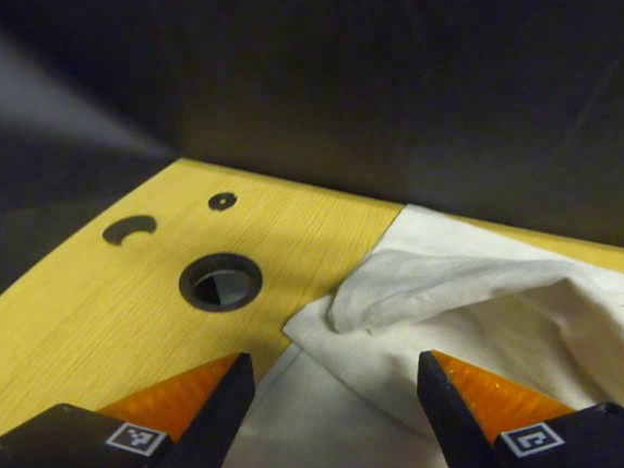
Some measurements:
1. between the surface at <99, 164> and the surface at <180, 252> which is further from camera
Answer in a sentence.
The surface at <99, 164> is further.
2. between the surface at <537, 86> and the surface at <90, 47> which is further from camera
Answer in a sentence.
The surface at <90, 47> is further.
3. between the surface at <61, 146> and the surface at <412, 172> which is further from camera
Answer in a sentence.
The surface at <61, 146> is further.
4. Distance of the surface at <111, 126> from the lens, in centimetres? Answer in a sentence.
It's 27.7 cm away.
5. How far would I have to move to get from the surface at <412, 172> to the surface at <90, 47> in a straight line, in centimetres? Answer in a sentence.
It comes to 27.6 cm.
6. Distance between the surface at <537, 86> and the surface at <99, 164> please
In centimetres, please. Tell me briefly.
~37.1 cm
